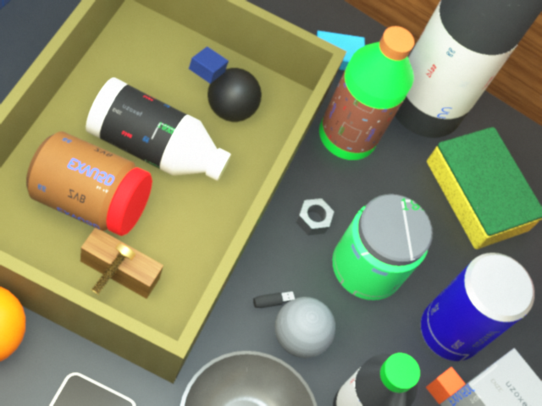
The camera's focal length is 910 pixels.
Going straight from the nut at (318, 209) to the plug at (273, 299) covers 11.6 cm.
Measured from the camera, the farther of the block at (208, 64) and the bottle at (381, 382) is the block.
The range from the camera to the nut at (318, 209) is 93.9 cm.
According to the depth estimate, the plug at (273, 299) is 87.8 cm from the camera.
